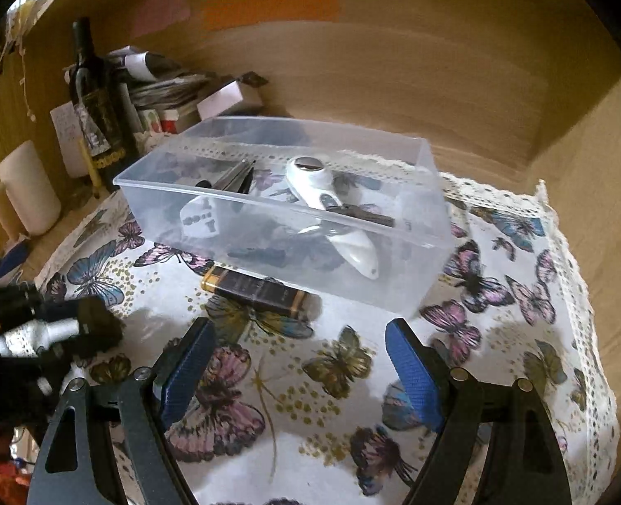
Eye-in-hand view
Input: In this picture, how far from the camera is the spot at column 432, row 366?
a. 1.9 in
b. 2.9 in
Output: b. 2.9 in
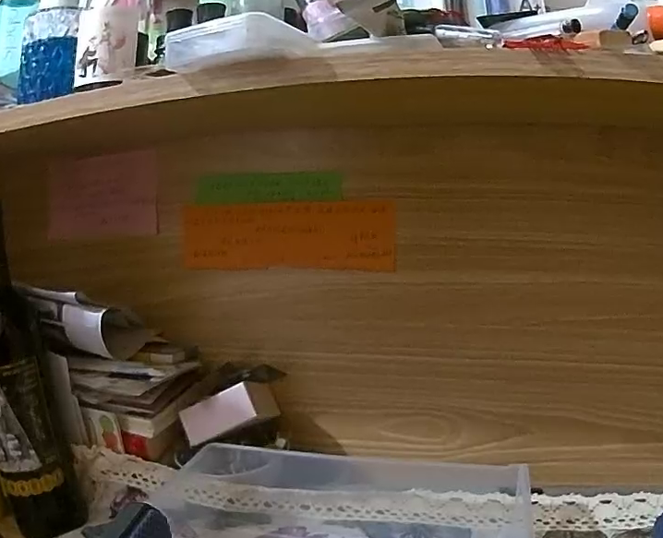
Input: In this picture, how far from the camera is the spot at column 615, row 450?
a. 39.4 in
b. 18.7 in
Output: b. 18.7 in
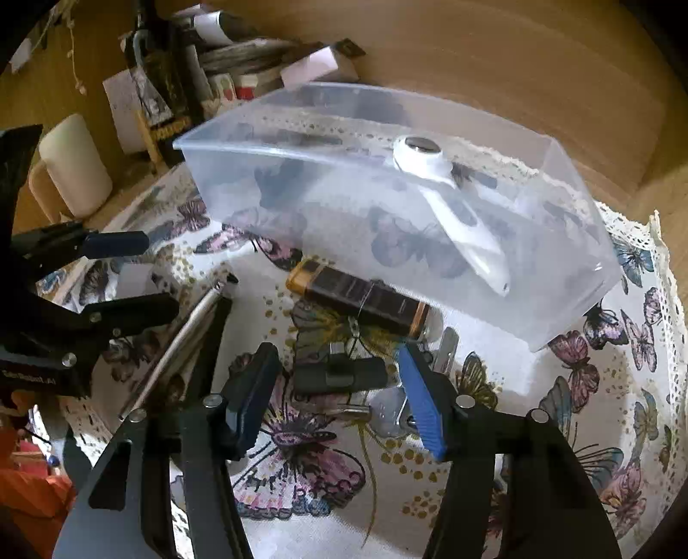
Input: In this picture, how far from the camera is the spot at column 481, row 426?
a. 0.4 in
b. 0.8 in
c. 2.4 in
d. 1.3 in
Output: c. 2.4 in
